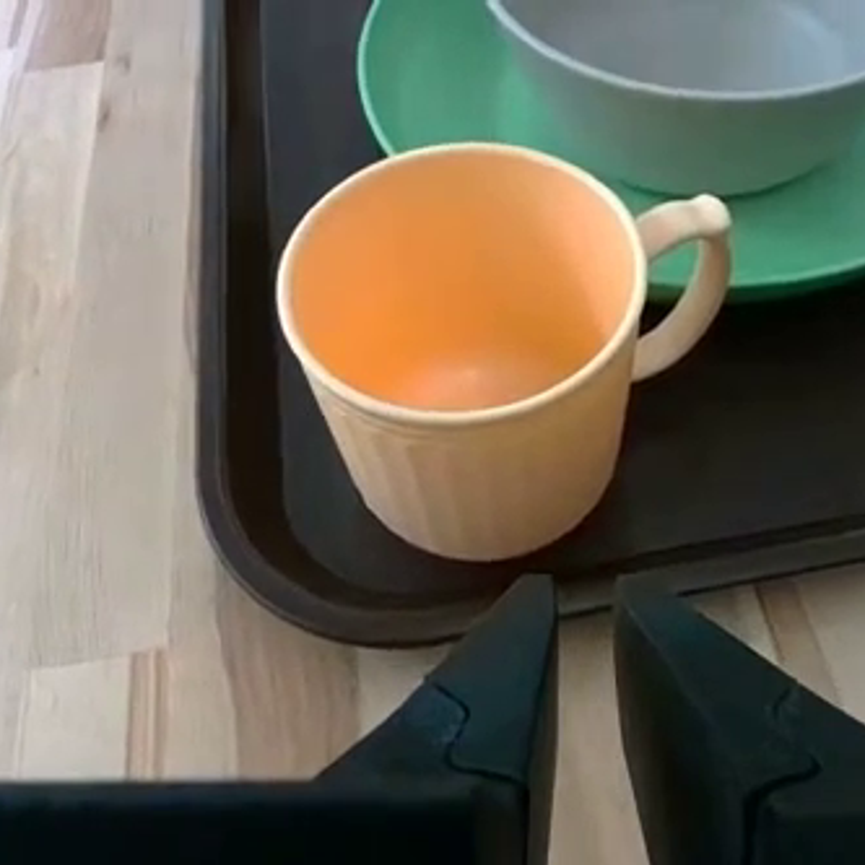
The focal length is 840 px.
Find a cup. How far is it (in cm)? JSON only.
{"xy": [468, 255], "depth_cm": 23.4}
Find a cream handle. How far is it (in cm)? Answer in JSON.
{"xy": [676, 222], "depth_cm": 21.4}
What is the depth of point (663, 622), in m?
0.09
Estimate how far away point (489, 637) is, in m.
0.09
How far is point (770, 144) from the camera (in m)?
0.27
